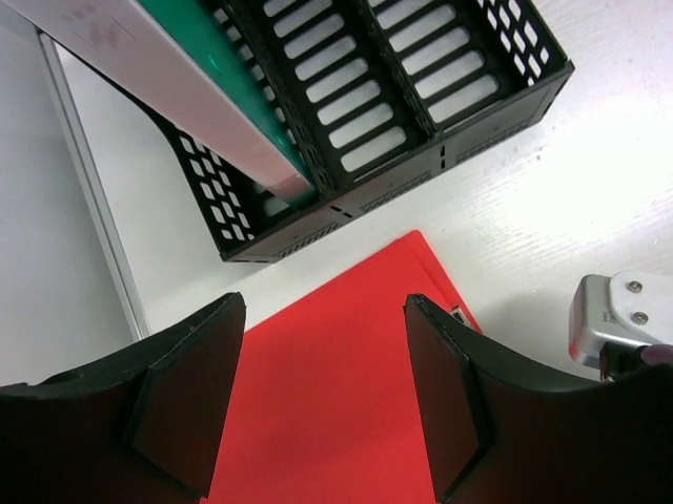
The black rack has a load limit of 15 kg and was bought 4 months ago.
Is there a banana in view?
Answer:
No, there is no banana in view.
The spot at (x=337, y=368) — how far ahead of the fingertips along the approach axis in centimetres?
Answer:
6.6 cm
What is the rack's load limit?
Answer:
15 kg
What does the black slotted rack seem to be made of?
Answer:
Black plastic
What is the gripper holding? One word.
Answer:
Nothing
